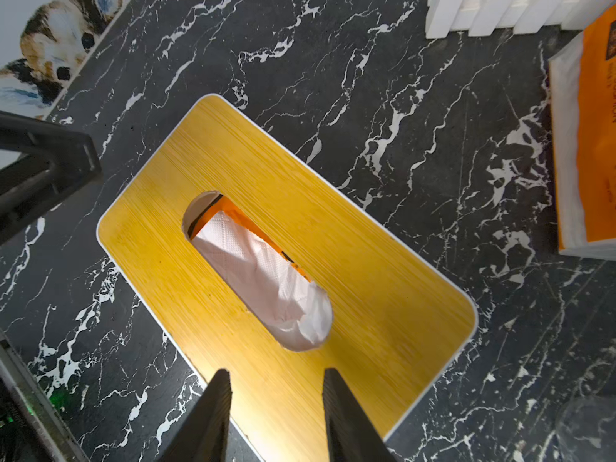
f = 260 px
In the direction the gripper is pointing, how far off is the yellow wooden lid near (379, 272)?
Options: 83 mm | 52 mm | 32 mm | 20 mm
52 mm
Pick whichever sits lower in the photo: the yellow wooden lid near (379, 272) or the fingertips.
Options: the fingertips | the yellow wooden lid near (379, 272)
the fingertips
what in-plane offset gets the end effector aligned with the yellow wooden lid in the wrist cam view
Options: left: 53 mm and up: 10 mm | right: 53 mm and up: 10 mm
right: 53 mm and up: 10 mm
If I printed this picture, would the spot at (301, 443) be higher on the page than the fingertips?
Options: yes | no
no
